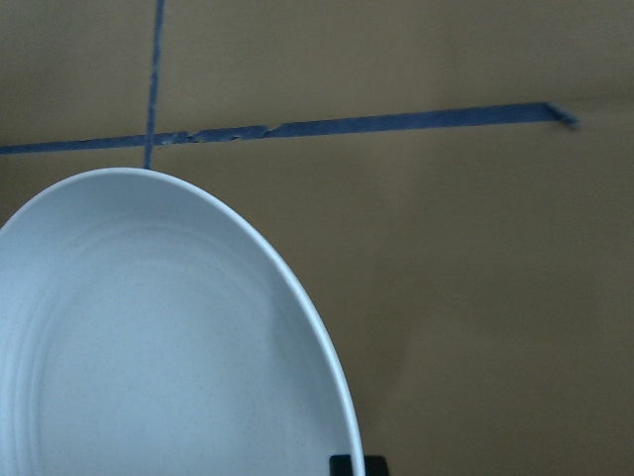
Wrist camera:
Question: depth of pixel (210, 355)
No need to be exact.
Answer: 0.19 meters

Question: What's the distance from my viewpoint to pixel (577, 272)? No need to be exact.
Answer: 0.22 meters

Question: Order pixel (283, 218) and pixel (201, 366) by distance to the camera: which is closest?
Answer: Pixel (201, 366)

Question: Quick one: depth of pixel (179, 45)? No need to be exact.
Answer: 0.37 meters

Question: Is pixel (542, 39) more in the foreground than pixel (305, 19)? Yes or no?
Answer: Yes

Question: Please compute the straight-line distance between pixel (201, 366) and pixel (179, 45). No need to be exact.
Answer: 0.29 meters

